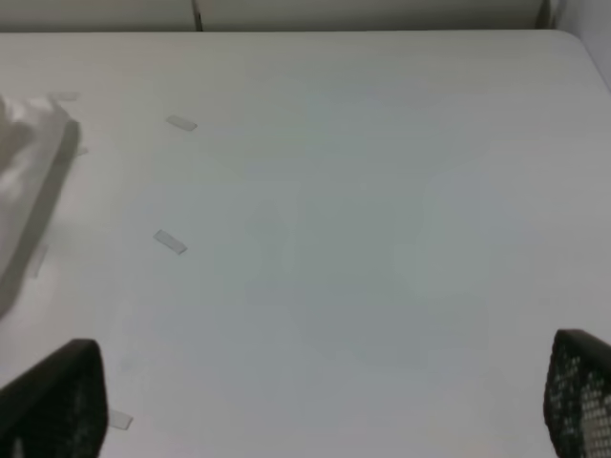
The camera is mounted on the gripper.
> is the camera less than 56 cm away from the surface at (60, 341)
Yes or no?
yes
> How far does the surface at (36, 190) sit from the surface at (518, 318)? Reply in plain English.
Close to 38.7 cm.
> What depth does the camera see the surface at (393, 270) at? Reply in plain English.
Somewhere near 44.2 cm.
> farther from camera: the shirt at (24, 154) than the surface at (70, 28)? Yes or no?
no
